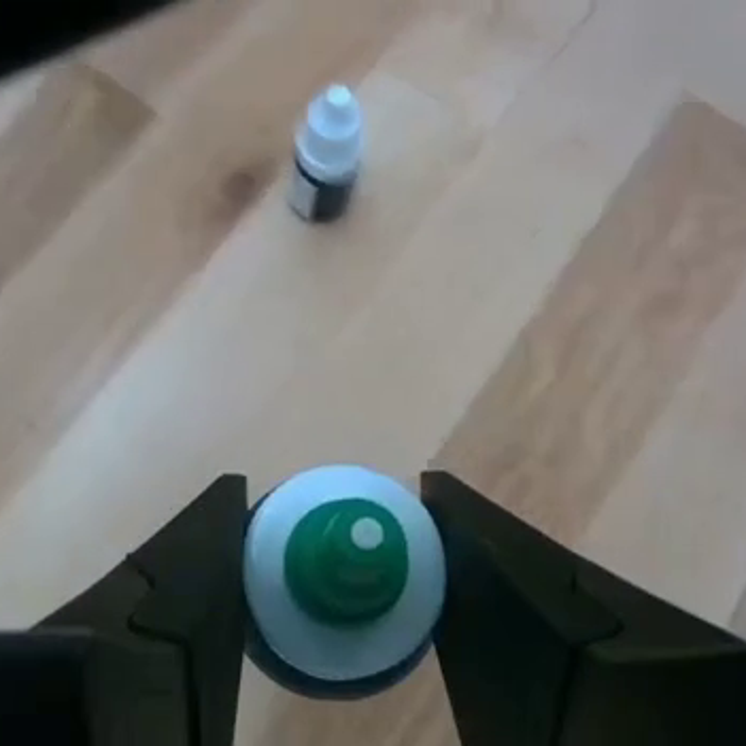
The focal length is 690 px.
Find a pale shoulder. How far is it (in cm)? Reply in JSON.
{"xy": [264, 574], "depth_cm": 8.7}
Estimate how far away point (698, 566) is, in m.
0.20
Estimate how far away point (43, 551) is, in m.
0.19
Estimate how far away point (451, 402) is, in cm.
20.6
